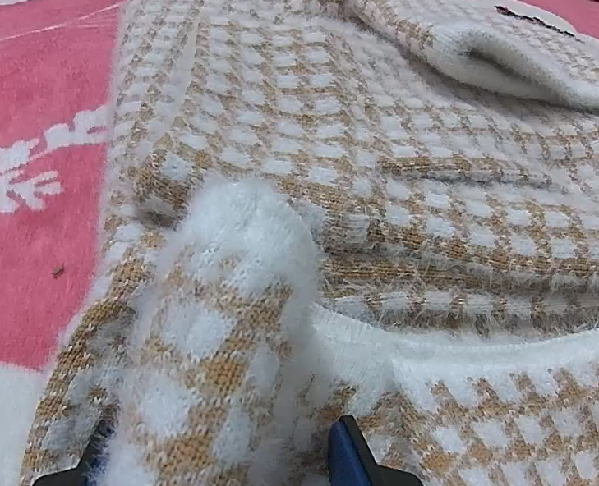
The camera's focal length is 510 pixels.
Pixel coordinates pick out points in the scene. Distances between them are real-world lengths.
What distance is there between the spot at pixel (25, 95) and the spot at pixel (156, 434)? 0.211 m
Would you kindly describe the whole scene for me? A fluffy knit garment with a tan-and-white checked pattern and white trim is spread over a pink and white fabric. Part of it is bunched up between two dark blue and black gripper tips at the bottom of the view. The pink fabric, with a white pattern on it, shows on the left side.
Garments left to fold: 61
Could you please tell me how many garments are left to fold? There are 61 garments left to fold.
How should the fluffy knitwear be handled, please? Grip it gently and lift it slowly so the knit doesn't snag or stretch.
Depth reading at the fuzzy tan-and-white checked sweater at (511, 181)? 0.162 m
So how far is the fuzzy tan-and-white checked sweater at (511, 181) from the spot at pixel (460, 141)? 0.022 m
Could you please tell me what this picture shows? It shows a fuzzy tan-and-white checked knit garment lying on a pink and white fabric surface, with the tips of a gripper at the bottom edge.
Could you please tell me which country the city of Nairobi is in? Kenya
